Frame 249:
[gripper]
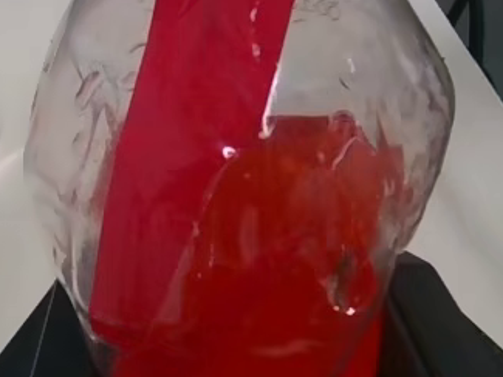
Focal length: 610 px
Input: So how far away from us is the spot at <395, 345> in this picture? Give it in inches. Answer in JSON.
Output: {"answer_in": 2.7}
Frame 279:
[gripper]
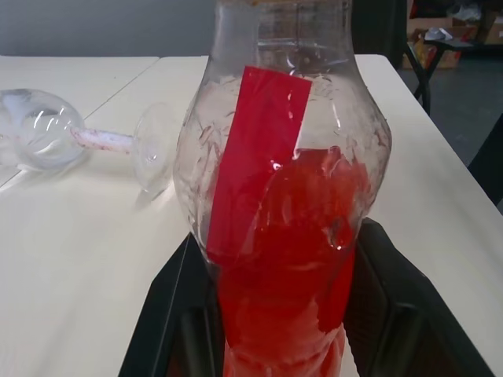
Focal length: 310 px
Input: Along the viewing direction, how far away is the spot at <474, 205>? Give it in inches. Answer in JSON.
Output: {"answer_in": 9.0}
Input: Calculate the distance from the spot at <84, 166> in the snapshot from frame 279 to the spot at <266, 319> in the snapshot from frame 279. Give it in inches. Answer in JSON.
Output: {"answer_in": 10.8}
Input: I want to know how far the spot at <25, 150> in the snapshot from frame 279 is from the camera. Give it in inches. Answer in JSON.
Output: {"answer_in": 10.5}
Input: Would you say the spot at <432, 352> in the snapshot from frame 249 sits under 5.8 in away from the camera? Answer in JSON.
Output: {"answer": true}
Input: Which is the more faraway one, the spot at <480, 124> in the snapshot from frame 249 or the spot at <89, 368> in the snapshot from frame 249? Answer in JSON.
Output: {"answer": "spot at <480, 124> in the snapshot from frame 249"}
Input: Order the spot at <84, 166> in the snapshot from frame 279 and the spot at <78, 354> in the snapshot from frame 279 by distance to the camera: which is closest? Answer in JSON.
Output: {"answer": "spot at <78, 354> in the snapshot from frame 279"}
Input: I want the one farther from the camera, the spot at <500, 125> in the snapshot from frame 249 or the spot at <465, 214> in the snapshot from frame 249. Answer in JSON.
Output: {"answer": "spot at <500, 125> in the snapshot from frame 249"}
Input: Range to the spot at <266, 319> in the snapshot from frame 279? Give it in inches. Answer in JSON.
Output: {"answer_in": 2.6}
